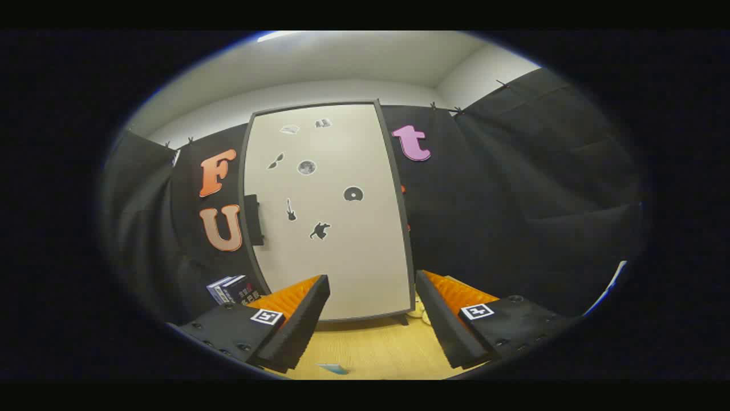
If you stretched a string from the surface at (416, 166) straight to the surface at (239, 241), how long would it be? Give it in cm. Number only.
107.9
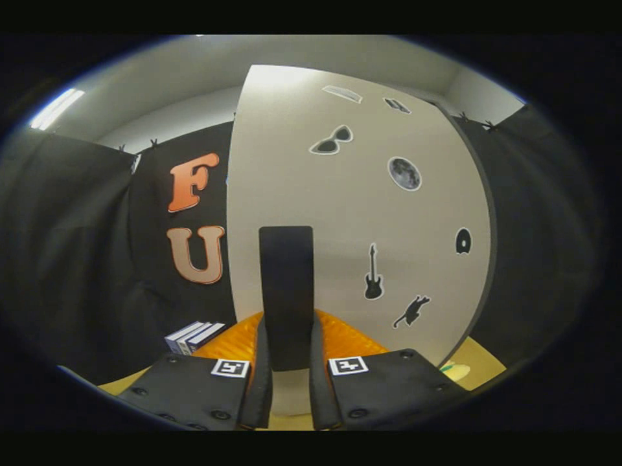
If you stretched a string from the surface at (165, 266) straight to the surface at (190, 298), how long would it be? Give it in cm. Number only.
21.0
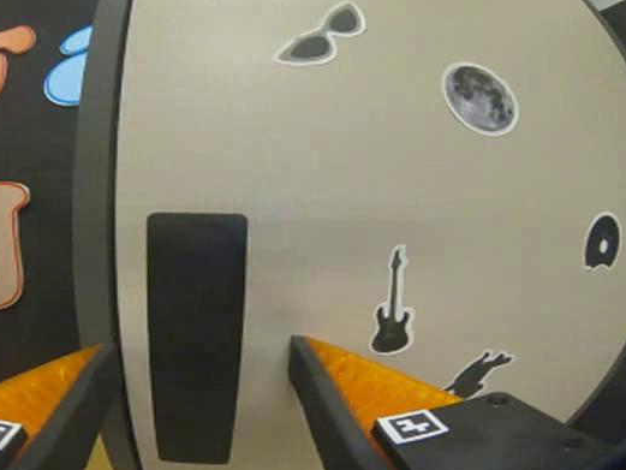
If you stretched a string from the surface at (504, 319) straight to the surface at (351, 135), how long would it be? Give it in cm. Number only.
13.1
